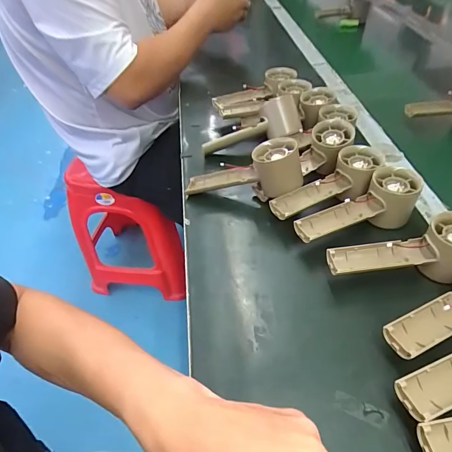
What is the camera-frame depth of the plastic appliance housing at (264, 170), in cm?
45.9
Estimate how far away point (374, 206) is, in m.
0.39
